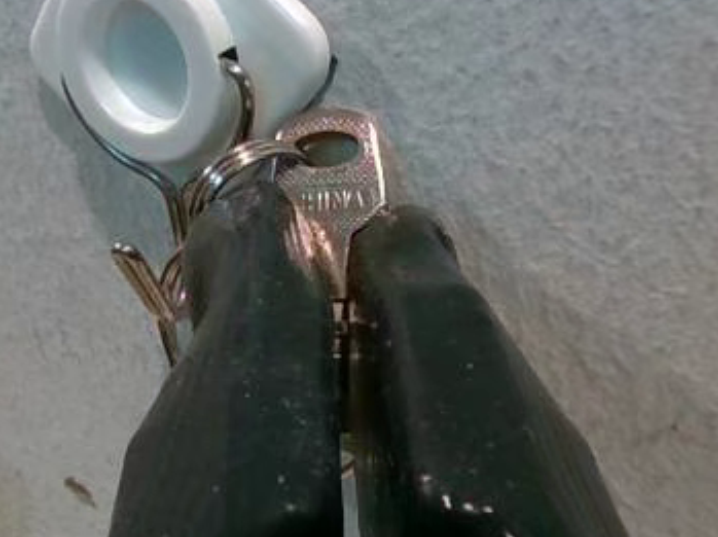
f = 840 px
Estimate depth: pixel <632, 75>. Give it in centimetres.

9.9

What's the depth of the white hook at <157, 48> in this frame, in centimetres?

11.9

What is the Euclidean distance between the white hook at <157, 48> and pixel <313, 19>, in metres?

0.025

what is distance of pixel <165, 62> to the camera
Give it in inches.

4.7

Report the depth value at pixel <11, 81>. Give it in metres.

0.145

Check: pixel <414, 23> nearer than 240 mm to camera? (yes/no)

Yes.

